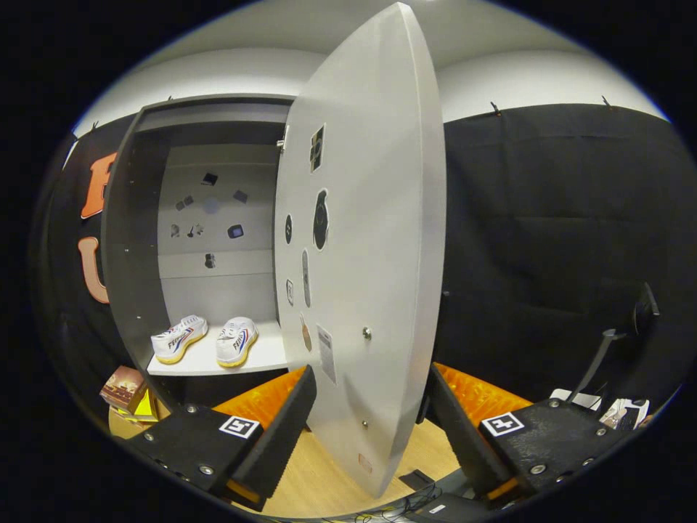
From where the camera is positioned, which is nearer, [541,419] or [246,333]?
[541,419]

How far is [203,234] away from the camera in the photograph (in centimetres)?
61.3

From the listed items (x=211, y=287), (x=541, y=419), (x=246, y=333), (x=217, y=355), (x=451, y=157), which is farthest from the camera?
(x=451, y=157)

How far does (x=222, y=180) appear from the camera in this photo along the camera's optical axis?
2.030ft

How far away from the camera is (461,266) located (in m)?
0.881

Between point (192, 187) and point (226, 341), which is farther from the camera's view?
point (192, 187)

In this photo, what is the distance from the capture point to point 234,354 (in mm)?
405

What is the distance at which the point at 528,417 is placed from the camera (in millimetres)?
51

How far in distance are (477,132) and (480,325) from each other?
3.025ft

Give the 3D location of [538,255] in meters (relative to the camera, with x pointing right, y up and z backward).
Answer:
(0.620, 0.032, -0.602)

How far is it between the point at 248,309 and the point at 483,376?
0.946 m

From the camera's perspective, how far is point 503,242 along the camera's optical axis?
71.9 centimetres

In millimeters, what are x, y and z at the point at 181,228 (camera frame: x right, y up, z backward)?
(-502, 117, -578)

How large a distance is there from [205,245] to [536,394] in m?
1.289

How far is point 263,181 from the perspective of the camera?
2.224ft

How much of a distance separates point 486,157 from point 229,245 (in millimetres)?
988

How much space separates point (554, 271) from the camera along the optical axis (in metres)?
0.553
